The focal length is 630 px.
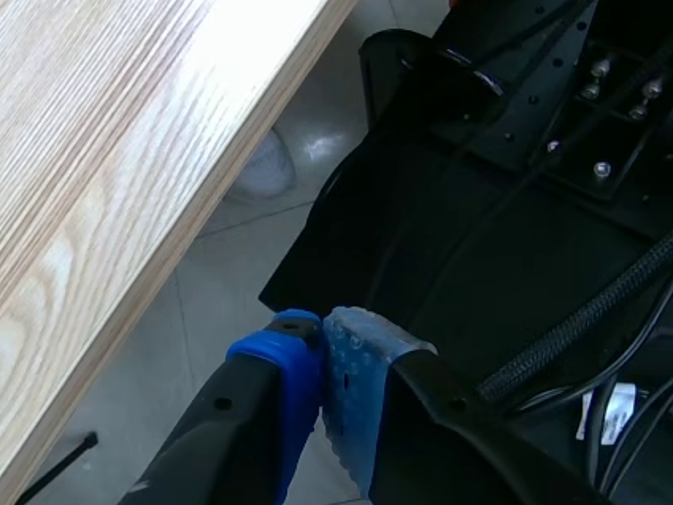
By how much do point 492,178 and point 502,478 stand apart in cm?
37.1

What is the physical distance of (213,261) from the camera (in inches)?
38.32

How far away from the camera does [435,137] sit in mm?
439

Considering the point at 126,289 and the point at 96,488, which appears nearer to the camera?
the point at 126,289

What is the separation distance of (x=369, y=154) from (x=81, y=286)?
0.917 feet

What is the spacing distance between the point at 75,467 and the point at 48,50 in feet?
2.760

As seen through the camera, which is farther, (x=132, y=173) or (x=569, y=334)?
(x=569, y=334)

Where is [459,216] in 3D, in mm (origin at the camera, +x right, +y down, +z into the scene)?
(79, -22, 421)

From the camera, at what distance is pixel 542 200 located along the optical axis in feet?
1.352

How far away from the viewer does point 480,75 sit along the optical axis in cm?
42.1

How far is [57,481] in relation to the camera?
2.966 feet

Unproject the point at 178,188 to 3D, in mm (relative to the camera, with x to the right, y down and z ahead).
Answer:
(-52, -21, 205)

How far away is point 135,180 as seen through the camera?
20.9 cm

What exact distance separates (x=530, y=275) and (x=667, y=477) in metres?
0.135

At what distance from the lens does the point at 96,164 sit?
21.4 cm

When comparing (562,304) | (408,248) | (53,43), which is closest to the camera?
(53,43)

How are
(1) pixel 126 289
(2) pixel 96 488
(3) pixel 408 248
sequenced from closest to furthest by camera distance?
(1) pixel 126 289 → (3) pixel 408 248 → (2) pixel 96 488

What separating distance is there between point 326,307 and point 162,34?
0.763ft

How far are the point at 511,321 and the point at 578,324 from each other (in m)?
0.042

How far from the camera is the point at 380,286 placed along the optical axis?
0.416m

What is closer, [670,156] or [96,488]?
[670,156]

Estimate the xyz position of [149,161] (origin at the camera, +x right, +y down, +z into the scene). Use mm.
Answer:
(-63, -31, 210)

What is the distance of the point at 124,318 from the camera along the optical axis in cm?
20.0
